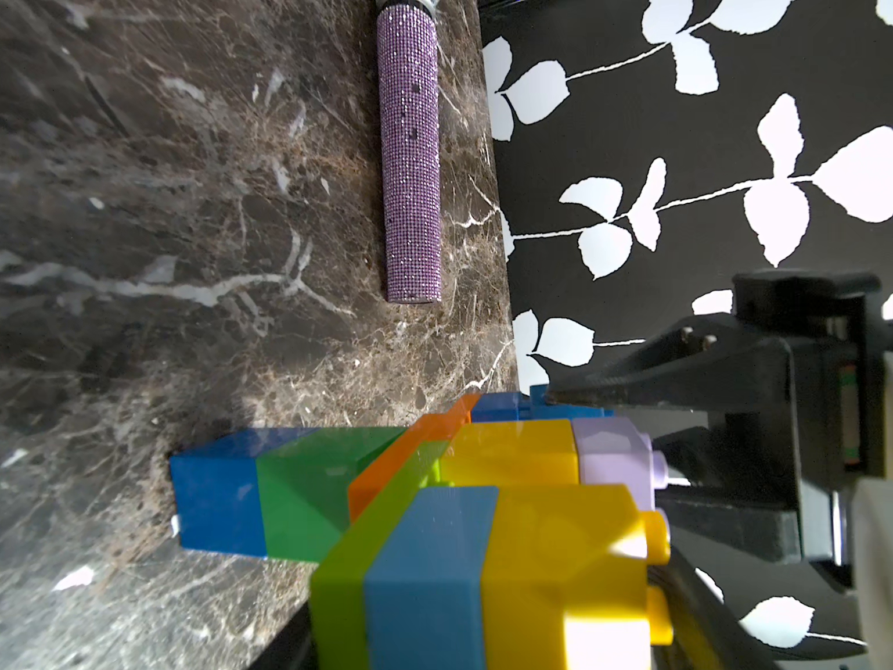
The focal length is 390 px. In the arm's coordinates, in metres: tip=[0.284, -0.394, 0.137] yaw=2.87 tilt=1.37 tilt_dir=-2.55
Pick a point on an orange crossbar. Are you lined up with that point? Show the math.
Orange crossbar: pixel (436, 427)
Going straight down, the gripper lands at: (501, 559)
Offset right in the image ≈ 0.012 m (measured in the arm's xy plane; from this camera angle, the point appears left of the landing spot)
Offset up in the image ≈ 0.032 m
Image right, in the arm's axes = (cos(yaw), sin(yaw)) = (cos(2.87), sin(2.87)) = (-0.963, 0.268)
Image up, in the arm's axes = (-sin(yaw), cos(yaw)) = (-0.268, -0.963)
Move = offset right · image right + offset up · image up = 0.012 · (-0.963, 0.268) + 0.032 · (-0.268, -0.963) = (-0.020, -0.028) m
Goal = tip + move = (0.284, -0.394) + (-0.020, -0.028) = (0.264, -0.422) m
Length of the move = √((-0.020)² + (-0.028)²) = 0.034 m
Lined up (within 0.02 m)? 0.034 ≥ 0.02, so no
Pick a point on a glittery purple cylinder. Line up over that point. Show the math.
Glittery purple cylinder: pixel (404, 25)
Going straight down, the gripper lands at: (501, 559)
Offset right in the image ≈ 0.038 m (measured in the arm's xy plane; from this camera angle, the point appears left of the landing spot)
Offset up in the image ≈ 0.284 m
Image right, in the arm's axes = (cos(yaw), sin(yaw)) = (cos(2.87), sin(2.87)) = (-0.963, 0.268)
Image up, in the arm's axes = (-sin(yaw), cos(yaw)) = (-0.268, -0.963)
Move = offset right · image right + offset up · image up = 0.038 · (-0.963, 0.268) + 0.284 · (-0.268, -0.963) = (-0.113, -0.263) m
Goal = tip + move = (0.284, -0.394) + (-0.113, -0.263) = (0.171, -0.657) m
Length of the move = √((-0.113)² + (-0.263)²) = 0.286 m
Already lined up (within 0.02 m)? 0.286 ≥ 0.02, so no
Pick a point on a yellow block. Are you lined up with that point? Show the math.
Yellow block: pixel (501, 454)
Going straight down, the gripper lands at: (501, 559)
Offset right in the image ≈ 0.002 m
Offset up in the image ≈ 0.023 m
Image right, in the arm's axes = (cos(yaw), sin(yaw)) = (cos(2.87), sin(2.87)) = (-0.963, 0.268)
Image up, in the arm's axes = (-sin(yaw), cos(yaw)) = (-0.268, -0.963)
Move = offset right · image right + offset up · image up = 0.002 · (-0.963, 0.268) + 0.023 · (-0.268, -0.963) = (-0.008, -0.022) m
Goal = tip + move = (0.284, -0.394) + (-0.008, -0.022) = (0.276, -0.416) m
Length of the move = √((-0.008)² + (-0.022)²) = 0.023 m
Lined up (within 0.02 m)? 0.023 ≥ 0.02, so no
